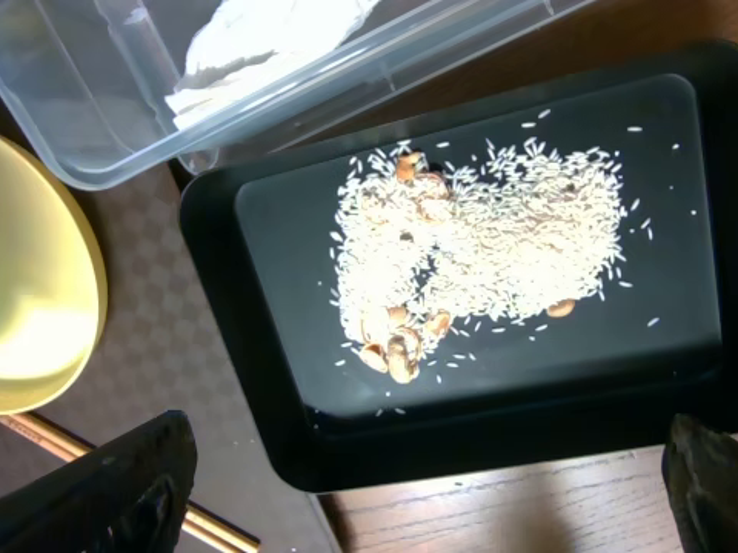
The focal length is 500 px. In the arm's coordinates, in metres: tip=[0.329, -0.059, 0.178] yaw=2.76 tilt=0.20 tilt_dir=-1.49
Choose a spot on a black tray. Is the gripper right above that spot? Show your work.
Black tray: at (572, 394)
Going straight down, the gripper lands at: (455, 255)
Gap right in the image ≈ 0.071 m
Gap up in the image ≈ -0.083 m
Image right, in the arm's axes = (cos(yaw), sin(yaw)) = (cos(2.76), sin(2.76)) = (-0.928, 0.372)
Image up, in the arm's axes = (-sin(yaw), cos(yaw)) = (-0.372, -0.928)
Move = gap right * image right + gap up * image up = 0.071 * (-0.928, 0.372) + (-0.083) * (-0.372, -0.928) = (-0.035, 0.103) m
Goal = tip + move = (0.329, -0.059) + (-0.035, 0.103) = (0.294, 0.044) m
Distance to move = sqrt((-0.035)^2 + 0.103^2) = 0.109 m
Lined up (within 0.02 m)? 0.109 >= 0.02, so no
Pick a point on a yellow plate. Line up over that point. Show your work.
Yellow plate: at (16, 240)
Going straight down, the gripper lands at: (455, 255)
Gap right in the image ≈ -0.267 m
Gap up in the image ≈ 0.002 m
Image right, in the arm's axes = (cos(yaw), sin(yaw)) = (cos(2.76), sin(2.76)) = (-0.928, 0.372)
Image up, in the arm's axes = (-sin(yaw), cos(yaw)) = (-0.372, -0.928)
Move = gap right * image right + gap up * image up = -0.267 * (-0.928, 0.372) + 0.002 * (-0.372, -0.928) = (0.247, -0.101) m
Goal = tip + move = (0.329, -0.059) + (0.247, -0.101) = (0.576, -0.160) m
Distance to move = sqrt(0.247^2 + (-0.101)^2) = 0.267 m
Lined up before moving (within 0.02 m)? 0.267 >= 0.02, so no
